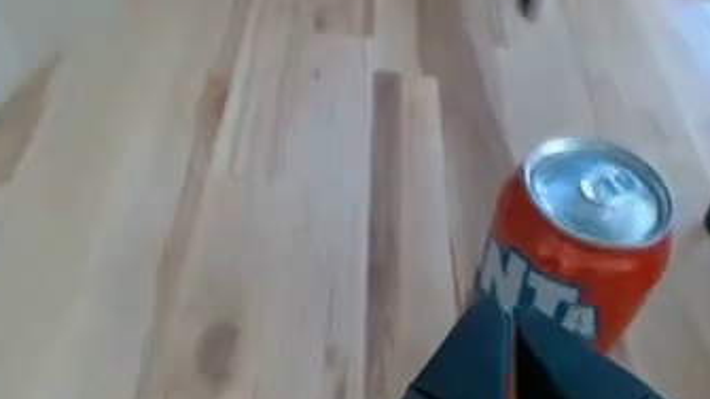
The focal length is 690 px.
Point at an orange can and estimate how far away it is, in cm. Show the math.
Pixel: (579, 243)
Endpoints: (499, 200), (663, 271)
Apparent size = sqrt((663 - 499)**2 + (271 - 200)**2) = 179 px
Actual size ~ 6.5 cm
Distance = focal length * actual size / apparent size = 690 * 6.5 / 179 = 25.1 cm
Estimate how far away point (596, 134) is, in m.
0.463
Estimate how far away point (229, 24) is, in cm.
47.1
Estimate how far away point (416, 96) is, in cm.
45.6
